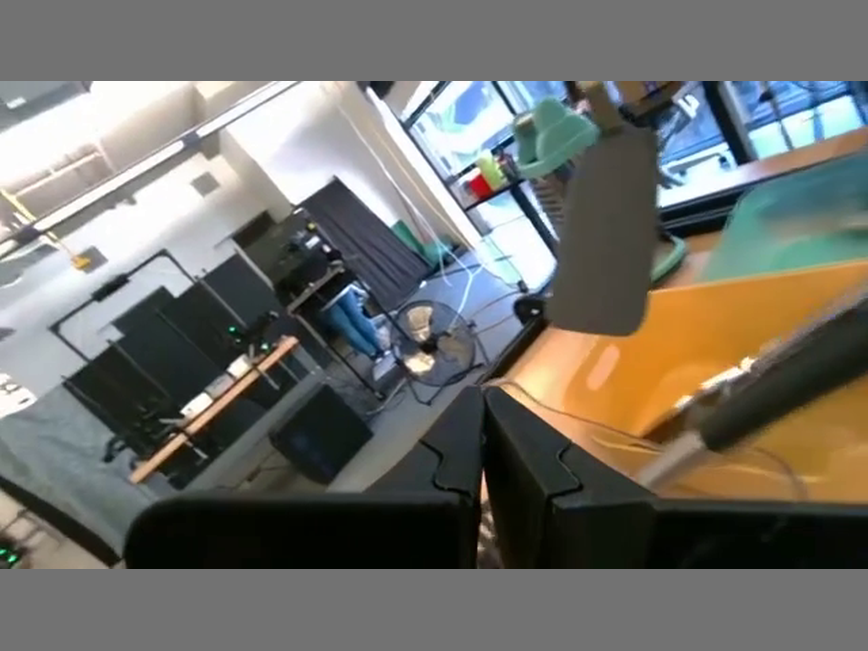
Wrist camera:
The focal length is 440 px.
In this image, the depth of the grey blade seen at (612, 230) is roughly 244 mm.
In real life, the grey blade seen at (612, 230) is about 121 mm long.
